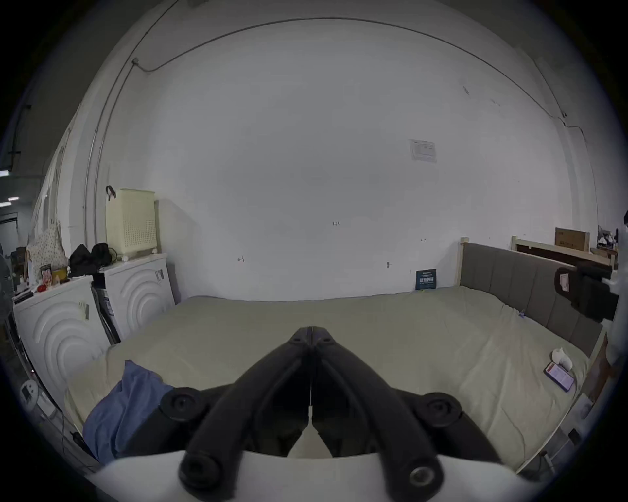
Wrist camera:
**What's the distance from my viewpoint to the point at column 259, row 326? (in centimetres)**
About 80.8 centimetres

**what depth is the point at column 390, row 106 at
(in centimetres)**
About 98.4 centimetres

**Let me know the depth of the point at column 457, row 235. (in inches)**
About 43.5 inches

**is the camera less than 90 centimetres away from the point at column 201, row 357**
Yes

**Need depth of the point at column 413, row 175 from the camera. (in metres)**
About 1.065 metres

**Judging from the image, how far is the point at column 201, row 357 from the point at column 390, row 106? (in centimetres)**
About 178.8 centimetres

